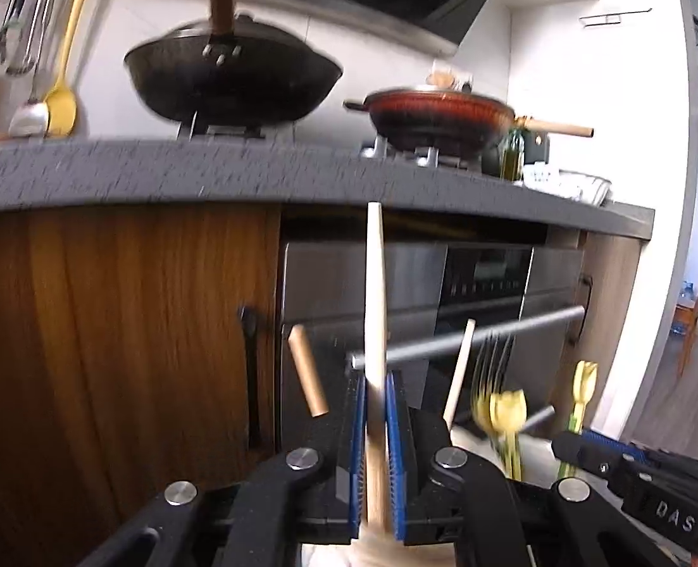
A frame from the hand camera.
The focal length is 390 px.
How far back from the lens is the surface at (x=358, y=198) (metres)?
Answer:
0.330
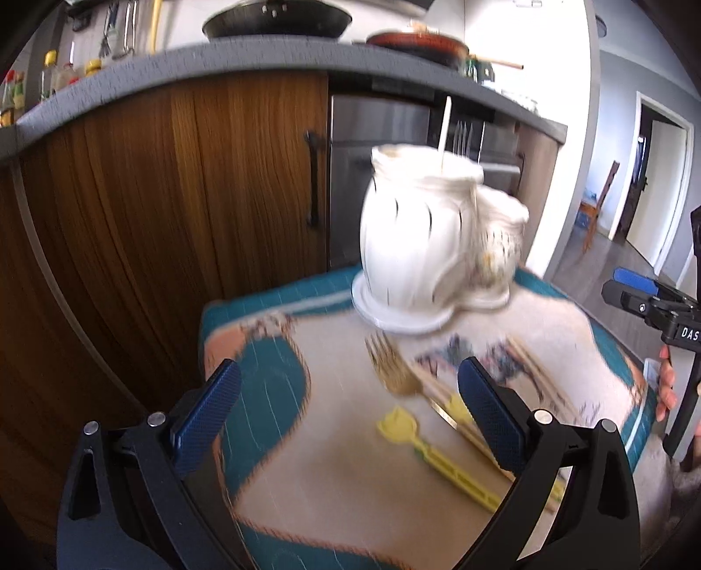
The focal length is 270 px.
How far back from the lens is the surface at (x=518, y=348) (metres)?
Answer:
0.229
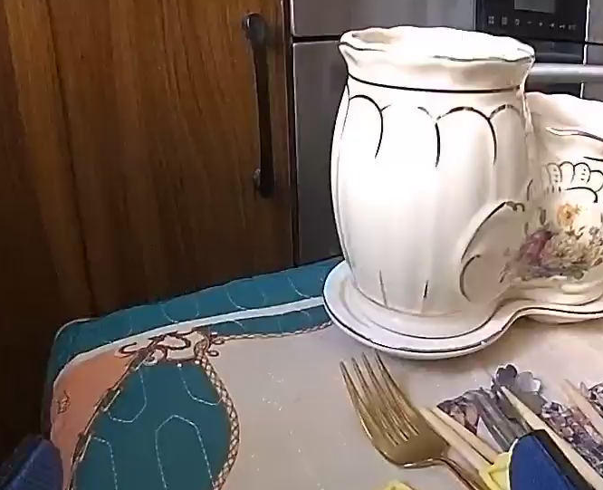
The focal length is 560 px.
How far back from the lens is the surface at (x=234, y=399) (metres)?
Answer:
0.243
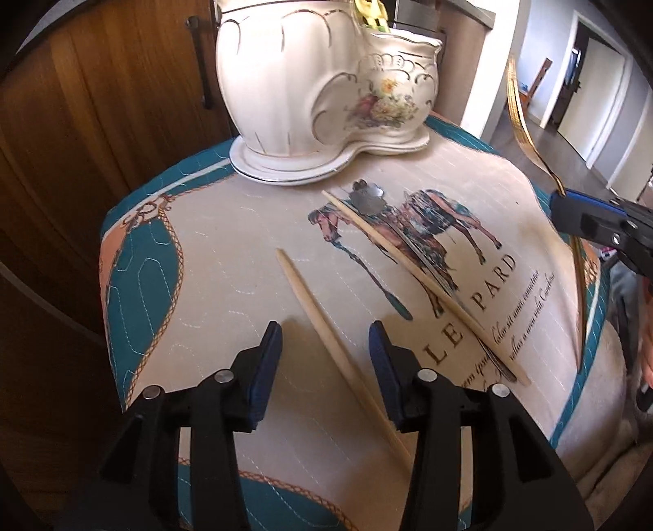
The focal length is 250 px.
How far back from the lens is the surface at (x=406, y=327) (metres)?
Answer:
0.130
